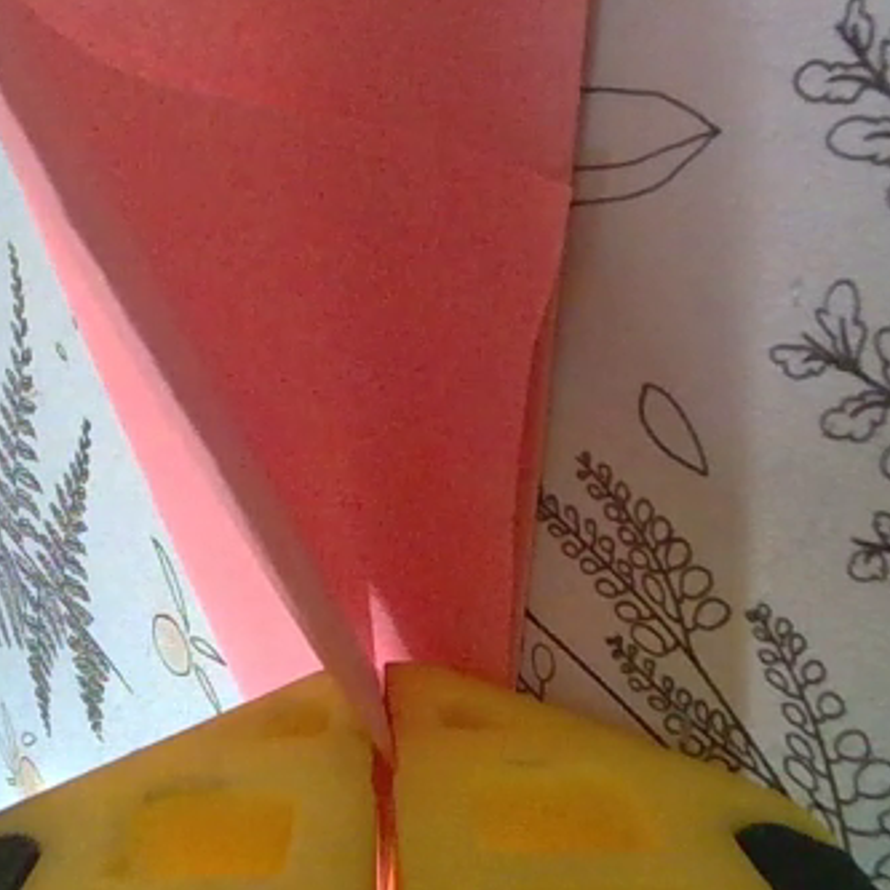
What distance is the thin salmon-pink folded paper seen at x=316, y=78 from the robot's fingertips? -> 56 mm.
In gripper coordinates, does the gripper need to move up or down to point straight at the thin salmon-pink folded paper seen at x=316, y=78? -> Up.
